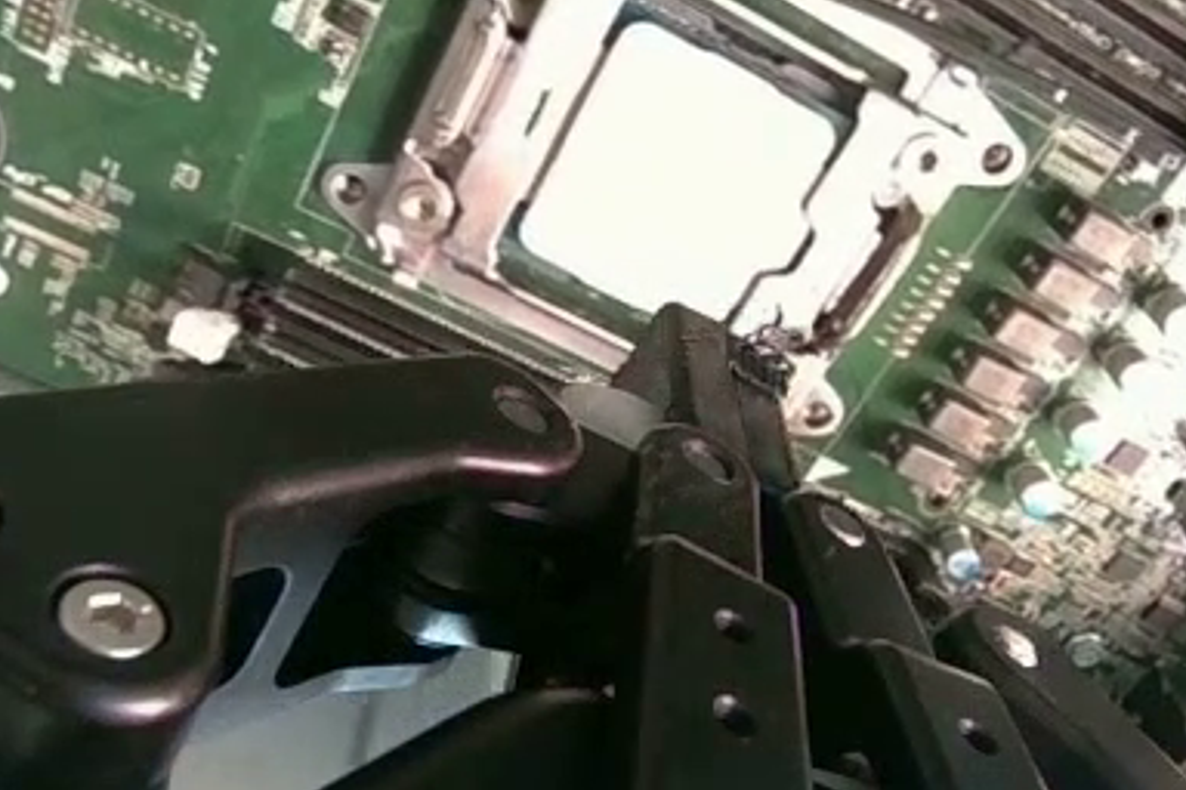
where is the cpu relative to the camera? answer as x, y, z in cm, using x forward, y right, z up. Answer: [19.8, 1.1, 4.6]
